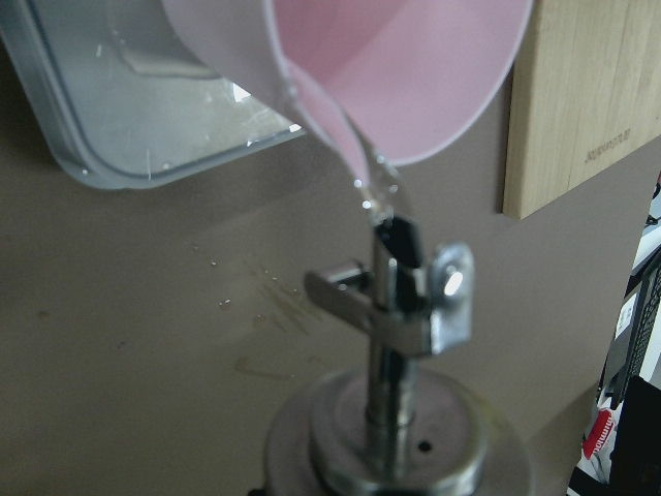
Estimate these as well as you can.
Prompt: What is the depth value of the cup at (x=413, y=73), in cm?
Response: 13.8 cm

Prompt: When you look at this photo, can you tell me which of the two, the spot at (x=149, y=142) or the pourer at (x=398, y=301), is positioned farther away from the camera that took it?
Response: The spot at (x=149, y=142)

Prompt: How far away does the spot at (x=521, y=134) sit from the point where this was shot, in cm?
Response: 33.7 cm

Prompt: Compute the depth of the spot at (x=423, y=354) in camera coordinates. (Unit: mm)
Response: 122 mm

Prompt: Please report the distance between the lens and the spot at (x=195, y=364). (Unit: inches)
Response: 10.1 in

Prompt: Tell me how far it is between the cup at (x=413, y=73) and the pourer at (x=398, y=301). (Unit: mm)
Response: 66 mm

